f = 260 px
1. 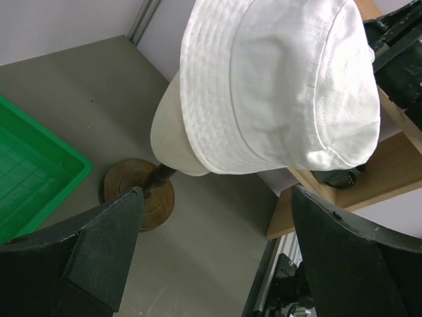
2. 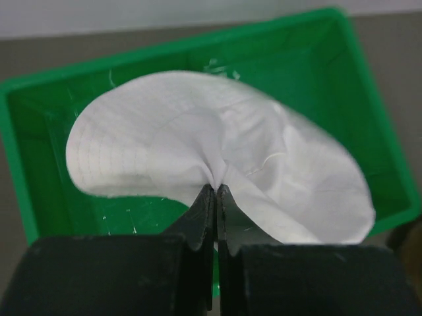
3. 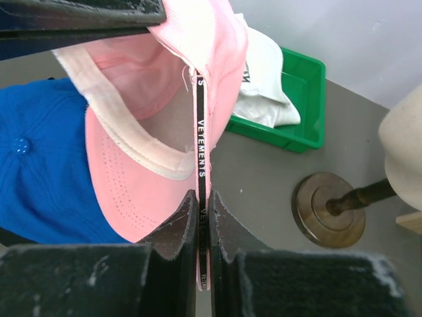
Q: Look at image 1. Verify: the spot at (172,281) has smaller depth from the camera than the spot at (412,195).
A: yes
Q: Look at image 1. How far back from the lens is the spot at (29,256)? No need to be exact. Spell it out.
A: sixty millimetres
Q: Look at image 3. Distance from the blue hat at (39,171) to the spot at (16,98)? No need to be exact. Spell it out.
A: seventy-nine millimetres
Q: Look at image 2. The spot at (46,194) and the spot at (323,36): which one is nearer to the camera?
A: the spot at (46,194)
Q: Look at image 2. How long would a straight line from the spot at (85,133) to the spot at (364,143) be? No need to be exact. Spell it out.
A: two hundred ninety-three millimetres
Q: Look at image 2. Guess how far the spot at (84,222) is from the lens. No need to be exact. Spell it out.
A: two hundred seventy-seven millimetres
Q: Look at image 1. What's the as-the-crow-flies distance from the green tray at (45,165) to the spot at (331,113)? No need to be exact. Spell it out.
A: four hundred sixty-six millimetres
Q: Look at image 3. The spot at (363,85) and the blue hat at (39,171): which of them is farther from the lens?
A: the spot at (363,85)
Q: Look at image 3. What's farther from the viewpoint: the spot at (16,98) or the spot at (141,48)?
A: the spot at (16,98)
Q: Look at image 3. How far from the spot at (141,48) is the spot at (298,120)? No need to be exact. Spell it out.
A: four hundred sixty millimetres
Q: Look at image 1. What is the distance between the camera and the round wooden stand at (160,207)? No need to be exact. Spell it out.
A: five hundred thirty-three millimetres
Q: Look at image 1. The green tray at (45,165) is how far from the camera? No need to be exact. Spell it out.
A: four hundred fifty-one millimetres
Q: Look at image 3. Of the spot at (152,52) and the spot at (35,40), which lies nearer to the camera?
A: the spot at (35,40)
